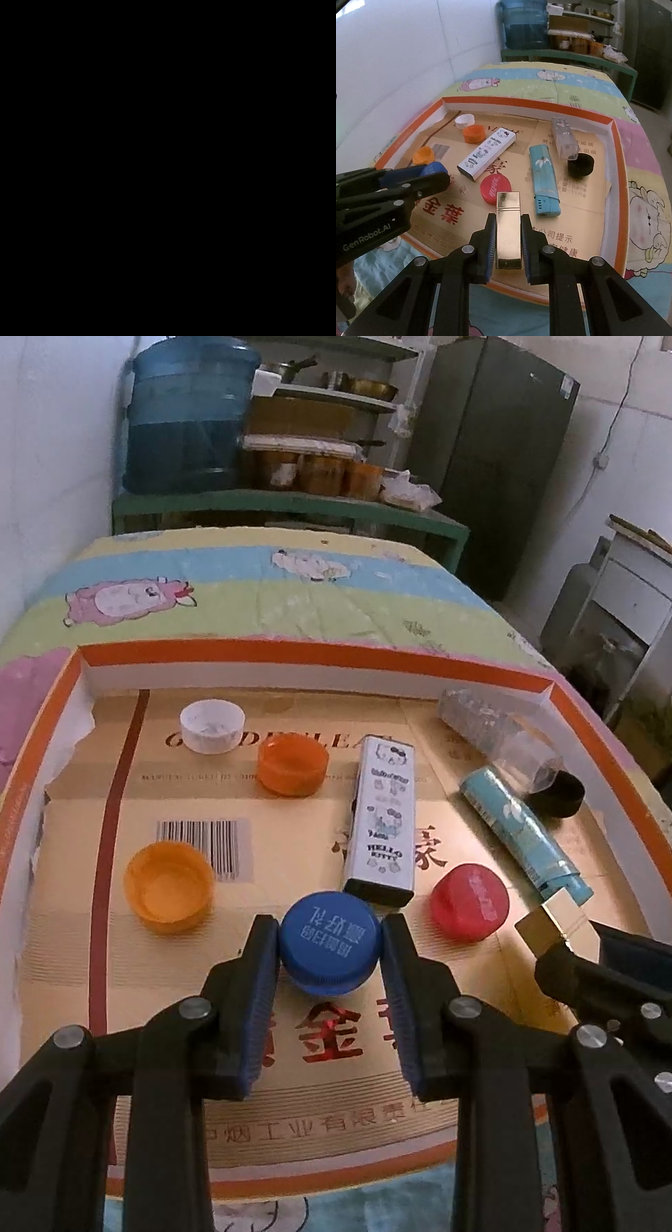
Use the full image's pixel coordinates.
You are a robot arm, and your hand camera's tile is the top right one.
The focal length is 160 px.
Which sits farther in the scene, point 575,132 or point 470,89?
point 470,89

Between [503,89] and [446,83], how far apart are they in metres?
0.21

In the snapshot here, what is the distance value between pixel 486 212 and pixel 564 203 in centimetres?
7.6

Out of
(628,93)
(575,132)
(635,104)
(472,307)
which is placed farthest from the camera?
(635,104)

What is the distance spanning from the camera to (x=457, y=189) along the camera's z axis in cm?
16.8

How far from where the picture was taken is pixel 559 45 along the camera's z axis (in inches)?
26.94

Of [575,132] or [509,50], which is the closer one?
[575,132]

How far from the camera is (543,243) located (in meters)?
0.08

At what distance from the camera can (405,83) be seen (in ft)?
0.93

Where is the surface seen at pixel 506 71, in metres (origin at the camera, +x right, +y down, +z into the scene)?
(0.006, -0.309, 0.443)

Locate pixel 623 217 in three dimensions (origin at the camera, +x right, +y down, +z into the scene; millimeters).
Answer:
(101, 40, 102)

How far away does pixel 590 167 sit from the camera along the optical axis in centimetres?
14.7

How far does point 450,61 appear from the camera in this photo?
1.344ft

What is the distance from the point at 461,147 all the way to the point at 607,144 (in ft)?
0.66

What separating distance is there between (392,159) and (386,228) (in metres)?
0.18

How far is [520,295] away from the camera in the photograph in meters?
0.08

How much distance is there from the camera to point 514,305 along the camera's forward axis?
0.09 meters
